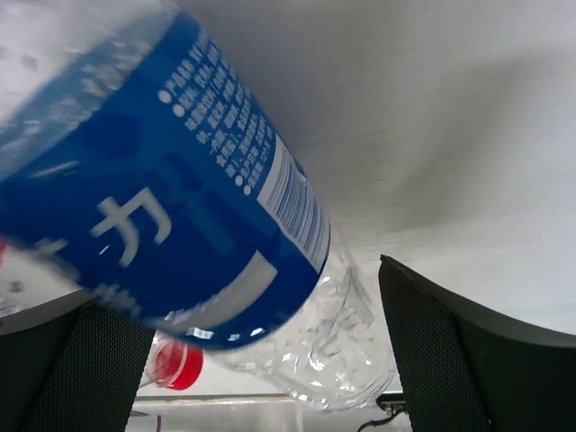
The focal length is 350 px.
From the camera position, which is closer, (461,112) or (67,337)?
(67,337)

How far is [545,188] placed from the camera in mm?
137

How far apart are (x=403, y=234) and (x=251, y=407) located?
46.3cm

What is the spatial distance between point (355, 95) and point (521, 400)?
85 millimetres

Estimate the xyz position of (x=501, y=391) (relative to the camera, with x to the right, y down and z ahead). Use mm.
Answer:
(39, 31, 64)

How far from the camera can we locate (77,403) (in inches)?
3.41

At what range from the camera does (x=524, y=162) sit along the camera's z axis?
0.413ft

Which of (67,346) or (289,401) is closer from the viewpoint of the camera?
(67,346)

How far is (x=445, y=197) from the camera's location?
0.142 metres

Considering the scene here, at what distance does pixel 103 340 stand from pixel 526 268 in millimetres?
200

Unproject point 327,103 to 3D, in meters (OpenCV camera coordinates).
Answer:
(0.012, -0.037, 0.109)

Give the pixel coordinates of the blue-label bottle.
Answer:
(181, 207)

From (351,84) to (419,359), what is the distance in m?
0.083

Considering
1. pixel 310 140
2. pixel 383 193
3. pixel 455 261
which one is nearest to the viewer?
pixel 310 140

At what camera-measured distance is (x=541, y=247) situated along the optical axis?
0.170 m

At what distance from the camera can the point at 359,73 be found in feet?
0.330

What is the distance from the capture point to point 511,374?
60 mm

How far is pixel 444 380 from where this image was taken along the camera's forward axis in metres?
0.087
